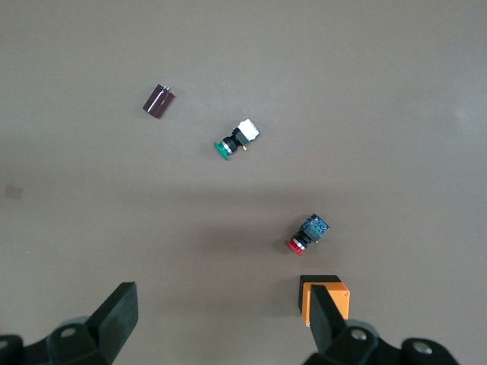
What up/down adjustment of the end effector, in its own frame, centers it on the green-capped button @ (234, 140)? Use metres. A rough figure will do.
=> The gripper should go 0.09 m up.
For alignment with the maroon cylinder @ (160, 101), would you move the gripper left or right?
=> Left, as far as I can tell.
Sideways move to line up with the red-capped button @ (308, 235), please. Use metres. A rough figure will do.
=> Probably 0.13 m to the right.
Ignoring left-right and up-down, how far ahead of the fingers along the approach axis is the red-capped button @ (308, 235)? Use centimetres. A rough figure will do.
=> About 37 cm.
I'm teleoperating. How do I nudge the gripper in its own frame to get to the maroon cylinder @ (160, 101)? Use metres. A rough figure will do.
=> Shift 0.13 m to the left, 0.16 m up and 0.36 m forward.
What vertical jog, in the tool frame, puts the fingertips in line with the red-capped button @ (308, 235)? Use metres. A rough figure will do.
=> Shift 0.08 m down.
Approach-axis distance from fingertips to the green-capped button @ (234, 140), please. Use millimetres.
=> 367 mm more.
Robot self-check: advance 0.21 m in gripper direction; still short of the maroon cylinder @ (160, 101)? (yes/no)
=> yes
